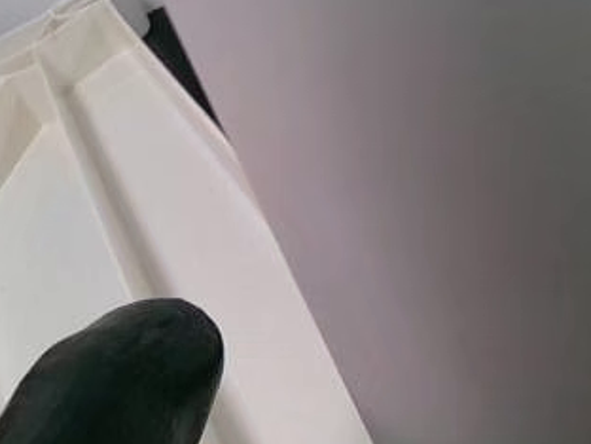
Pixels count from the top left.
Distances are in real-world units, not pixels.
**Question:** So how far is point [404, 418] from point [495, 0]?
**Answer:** About 3.8 cm.

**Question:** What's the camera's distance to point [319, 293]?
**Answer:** Around 6.6 cm.

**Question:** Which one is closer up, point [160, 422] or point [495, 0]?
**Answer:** Looks like point [495, 0].

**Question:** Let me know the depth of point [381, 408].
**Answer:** Close to 7.0 cm.

